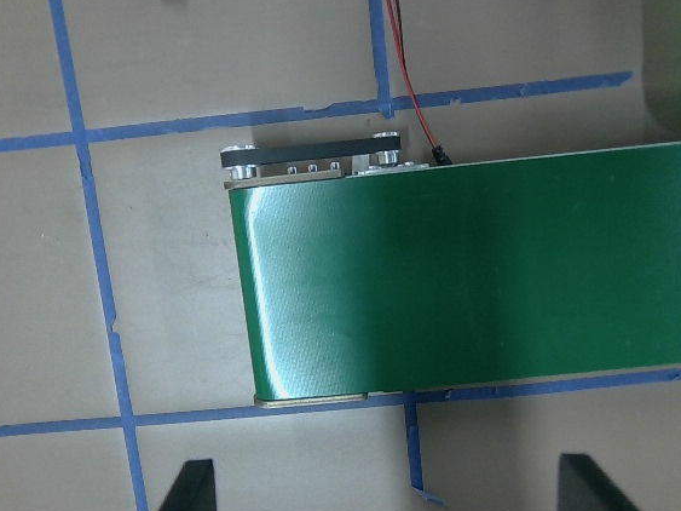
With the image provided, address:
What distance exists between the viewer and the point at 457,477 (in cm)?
47.7

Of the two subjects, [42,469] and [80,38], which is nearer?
[80,38]

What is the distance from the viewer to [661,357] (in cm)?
38.6

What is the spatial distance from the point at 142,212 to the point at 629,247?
1.184 feet

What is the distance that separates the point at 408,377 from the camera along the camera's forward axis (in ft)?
1.282

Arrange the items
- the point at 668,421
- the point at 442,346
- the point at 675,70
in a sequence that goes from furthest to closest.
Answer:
the point at 668,421 → the point at 675,70 → the point at 442,346

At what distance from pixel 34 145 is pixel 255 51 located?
19.1 cm

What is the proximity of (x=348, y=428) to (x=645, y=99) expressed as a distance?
34.9cm

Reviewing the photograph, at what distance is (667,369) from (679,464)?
0.086m

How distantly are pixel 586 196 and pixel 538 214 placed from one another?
0.033 metres

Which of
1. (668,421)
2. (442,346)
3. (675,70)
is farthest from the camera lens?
(668,421)

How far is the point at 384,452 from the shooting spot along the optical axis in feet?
1.561

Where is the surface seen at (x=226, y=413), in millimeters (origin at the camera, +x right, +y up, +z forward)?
(-97, -134, 474)

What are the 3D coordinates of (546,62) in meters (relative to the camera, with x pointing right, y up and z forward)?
(0.155, 0.145, 0.425)

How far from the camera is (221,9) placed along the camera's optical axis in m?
0.425

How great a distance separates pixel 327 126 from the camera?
1.430 ft

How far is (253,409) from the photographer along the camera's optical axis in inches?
18.62

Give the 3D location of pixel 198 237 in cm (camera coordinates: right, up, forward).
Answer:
(-11.4, 1.4, 45.2)

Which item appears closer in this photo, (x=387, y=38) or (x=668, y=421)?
(x=387, y=38)

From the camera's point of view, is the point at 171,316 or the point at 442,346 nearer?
the point at 442,346

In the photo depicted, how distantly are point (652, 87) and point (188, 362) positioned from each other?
42.5cm

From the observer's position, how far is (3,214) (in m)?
0.453

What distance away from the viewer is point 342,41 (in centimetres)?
42.6
